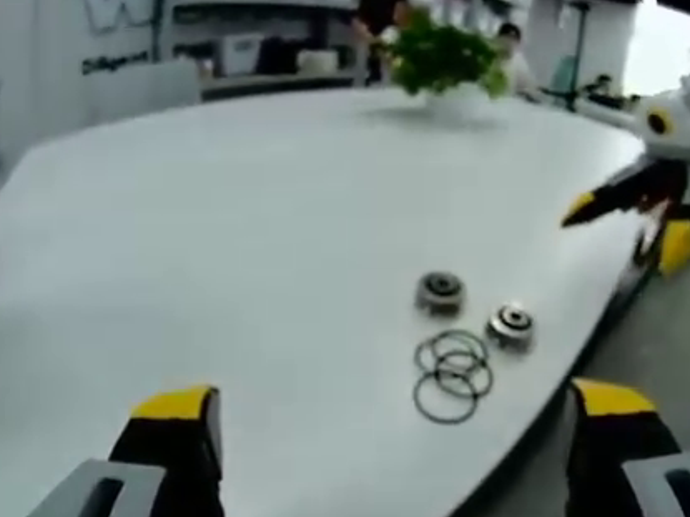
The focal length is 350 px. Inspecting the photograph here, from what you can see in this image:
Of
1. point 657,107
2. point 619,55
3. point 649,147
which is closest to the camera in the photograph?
point 657,107

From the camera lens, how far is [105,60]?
1784 millimetres

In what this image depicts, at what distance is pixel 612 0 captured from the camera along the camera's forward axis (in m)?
2.773

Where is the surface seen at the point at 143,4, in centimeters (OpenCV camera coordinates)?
(-149.6, -171.0, 170.5)

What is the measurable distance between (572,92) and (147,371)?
2.291 m

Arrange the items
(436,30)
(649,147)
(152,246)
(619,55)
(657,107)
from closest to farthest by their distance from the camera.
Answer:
(657,107) → (649,147) → (152,246) → (436,30) → (619,55)

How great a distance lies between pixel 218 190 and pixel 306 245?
19.9cm

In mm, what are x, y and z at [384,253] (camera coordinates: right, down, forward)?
(41, -5, 366)

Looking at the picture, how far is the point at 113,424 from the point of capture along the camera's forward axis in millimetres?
185

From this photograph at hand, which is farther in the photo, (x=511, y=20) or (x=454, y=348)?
(x=511, y=20)

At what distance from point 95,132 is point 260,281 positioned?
36.86 inches

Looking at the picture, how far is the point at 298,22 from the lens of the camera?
2331 mm

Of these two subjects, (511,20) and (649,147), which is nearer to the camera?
(649,147)

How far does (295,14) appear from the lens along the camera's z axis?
7.446 feet

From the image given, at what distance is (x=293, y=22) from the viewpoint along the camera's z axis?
2311 millimetres

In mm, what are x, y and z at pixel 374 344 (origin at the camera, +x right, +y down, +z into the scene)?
(22, 66, 263)

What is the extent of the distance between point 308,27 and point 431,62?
2152 mm

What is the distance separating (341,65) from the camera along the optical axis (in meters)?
2.697

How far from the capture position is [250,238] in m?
0.381

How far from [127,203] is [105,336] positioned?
10.74 inches

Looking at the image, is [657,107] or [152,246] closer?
[657,107]

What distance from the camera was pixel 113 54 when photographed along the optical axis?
1.792 metres

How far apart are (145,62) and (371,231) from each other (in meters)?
2.538
